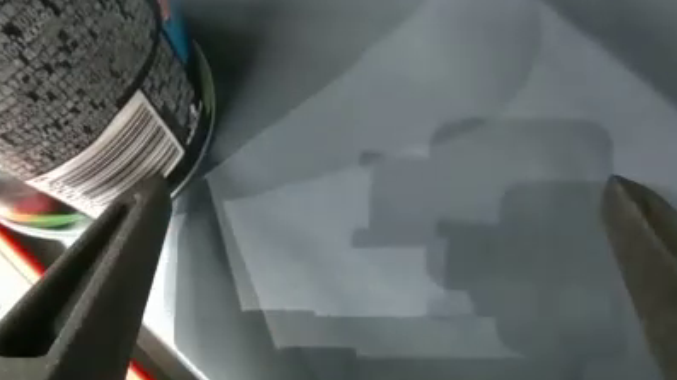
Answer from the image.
Figure out whether the spot at pixel (416, 375) or the spot at pixel (104, 111) is nearer the camera. the spot at pixel (104, 111)
Figure out whether the spot at pixel (65, 41) or the spot at pixel (186, 368) is nearer the camera. the spot at pixel (65, 41)
Figure out whether the spot at pixel (273, 346) or the spot at pixel (17, 126) is nearer the camera. the spot at pixel (17, 126)
Could you tell me how far apart the spot at pixel (416, 375) and the spot at pixel (364, 203) really are? [mm] approximately 44 mm
need distance the spot at pixel (65, 41) to the spot at pixel (17, 126)
[mm] approximately 17 mm
For this image, determine the depth of the spot at pixel (364, 203). [mm] approximately 140 mm
